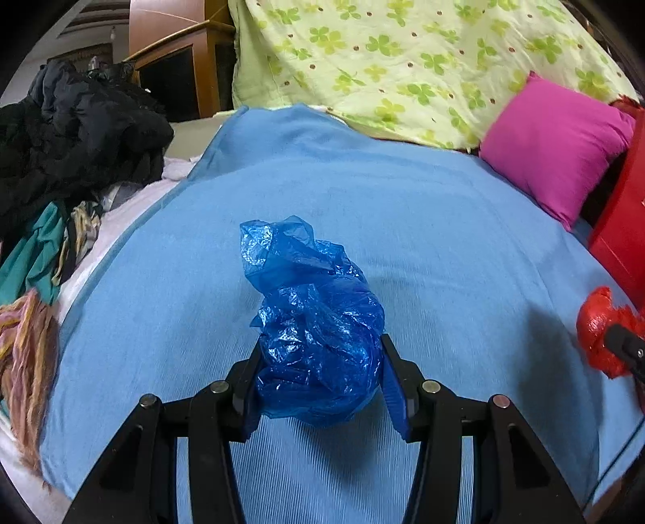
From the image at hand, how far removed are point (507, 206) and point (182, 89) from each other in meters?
1.02

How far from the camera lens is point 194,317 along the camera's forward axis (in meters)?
0.18

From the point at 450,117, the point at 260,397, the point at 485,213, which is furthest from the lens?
the point at 450,117

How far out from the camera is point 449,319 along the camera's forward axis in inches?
6.89

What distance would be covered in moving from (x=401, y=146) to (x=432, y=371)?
1.784 ft

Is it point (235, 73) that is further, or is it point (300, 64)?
point (235, 73)

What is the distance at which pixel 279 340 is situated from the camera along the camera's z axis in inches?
3.61

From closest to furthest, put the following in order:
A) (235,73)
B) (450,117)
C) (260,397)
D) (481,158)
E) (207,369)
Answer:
(260,397), (207,369), (481,158), (450,117), (235,73)

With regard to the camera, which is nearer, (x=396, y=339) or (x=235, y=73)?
(x=396, y=339)

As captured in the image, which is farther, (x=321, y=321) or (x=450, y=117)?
(x=450, y=117)

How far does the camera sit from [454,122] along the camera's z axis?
24.53 inches

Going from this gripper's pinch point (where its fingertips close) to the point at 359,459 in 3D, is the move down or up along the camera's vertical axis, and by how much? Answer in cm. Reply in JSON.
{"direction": "down", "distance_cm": 6.8}

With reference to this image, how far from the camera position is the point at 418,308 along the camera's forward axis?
0.605 feet

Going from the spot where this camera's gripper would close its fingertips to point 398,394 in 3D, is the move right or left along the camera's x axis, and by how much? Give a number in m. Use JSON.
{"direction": "right", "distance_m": 0.026}

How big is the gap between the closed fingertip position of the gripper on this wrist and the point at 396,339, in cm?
6.5

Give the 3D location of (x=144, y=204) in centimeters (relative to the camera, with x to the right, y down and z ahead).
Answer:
(-32.0, -13.1, 35.0)

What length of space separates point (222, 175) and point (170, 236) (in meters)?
0.19

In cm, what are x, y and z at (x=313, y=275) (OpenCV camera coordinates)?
(-0.4, -0.1, 11.5)

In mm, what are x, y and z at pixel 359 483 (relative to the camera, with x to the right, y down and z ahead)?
(20, 114, 100)

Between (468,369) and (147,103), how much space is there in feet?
3.04

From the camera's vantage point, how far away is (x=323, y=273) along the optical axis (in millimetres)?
117

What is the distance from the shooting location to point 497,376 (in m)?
0.14

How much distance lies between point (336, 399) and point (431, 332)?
113mm

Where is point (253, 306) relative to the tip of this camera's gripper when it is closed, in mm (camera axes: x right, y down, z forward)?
(-54, -12, 58)

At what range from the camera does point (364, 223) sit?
0.27 meters

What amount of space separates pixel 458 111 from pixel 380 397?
0.91 meters

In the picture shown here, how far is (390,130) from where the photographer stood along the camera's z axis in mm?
608
